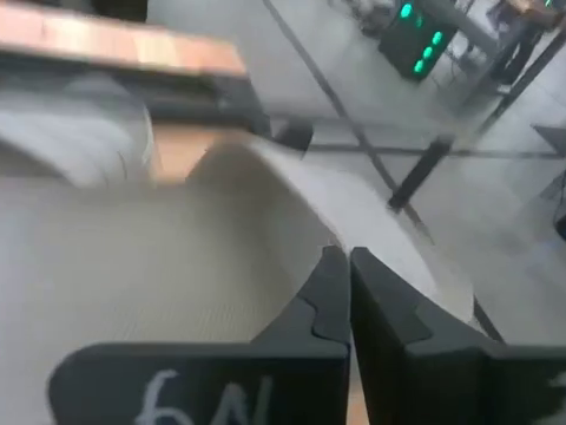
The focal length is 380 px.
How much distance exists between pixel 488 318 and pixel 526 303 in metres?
0.295

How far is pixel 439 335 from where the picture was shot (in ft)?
0.198

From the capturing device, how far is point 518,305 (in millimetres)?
1664

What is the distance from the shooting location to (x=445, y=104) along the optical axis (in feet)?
9.452

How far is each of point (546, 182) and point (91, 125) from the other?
310.9 cm

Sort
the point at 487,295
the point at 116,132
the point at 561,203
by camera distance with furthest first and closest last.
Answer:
the point at 561,203, the point at 487,295, the point at 116,132

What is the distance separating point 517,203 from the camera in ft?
7.433

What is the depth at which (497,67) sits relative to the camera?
2943mm

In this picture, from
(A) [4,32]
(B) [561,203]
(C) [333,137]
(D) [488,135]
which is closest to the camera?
(A) [4,32]

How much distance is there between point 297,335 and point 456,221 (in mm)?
2084

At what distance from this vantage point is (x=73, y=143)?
0.256 m

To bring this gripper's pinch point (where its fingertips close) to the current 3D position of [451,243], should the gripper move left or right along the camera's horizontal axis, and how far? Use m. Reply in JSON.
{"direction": "right", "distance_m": 0.801}

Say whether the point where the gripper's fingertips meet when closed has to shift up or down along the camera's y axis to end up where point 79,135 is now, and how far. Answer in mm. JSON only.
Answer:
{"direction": "up", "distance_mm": 70}

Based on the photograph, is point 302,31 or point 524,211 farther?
point 302,31

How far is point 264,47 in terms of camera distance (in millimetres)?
2472

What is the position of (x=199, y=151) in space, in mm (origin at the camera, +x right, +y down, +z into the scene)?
(-82, -61, 384)

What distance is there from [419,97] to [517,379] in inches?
121.62

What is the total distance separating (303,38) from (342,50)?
1.092 feet

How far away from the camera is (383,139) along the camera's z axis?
2211mm

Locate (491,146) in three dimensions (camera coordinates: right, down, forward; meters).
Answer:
(1.529, -0.481, 2.678)

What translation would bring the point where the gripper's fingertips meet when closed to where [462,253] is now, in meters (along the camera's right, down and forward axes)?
(0.852, 0.179, 1.671)

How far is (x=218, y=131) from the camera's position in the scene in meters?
0.415

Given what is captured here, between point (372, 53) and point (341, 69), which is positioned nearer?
point (341, 69)

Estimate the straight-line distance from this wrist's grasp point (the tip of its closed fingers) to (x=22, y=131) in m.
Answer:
0.234

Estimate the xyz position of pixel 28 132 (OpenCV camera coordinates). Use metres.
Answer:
(-0.158, -0.050, 0.245)

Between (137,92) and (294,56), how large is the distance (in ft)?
7.742

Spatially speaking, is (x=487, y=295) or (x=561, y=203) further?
(x=561, y=203)
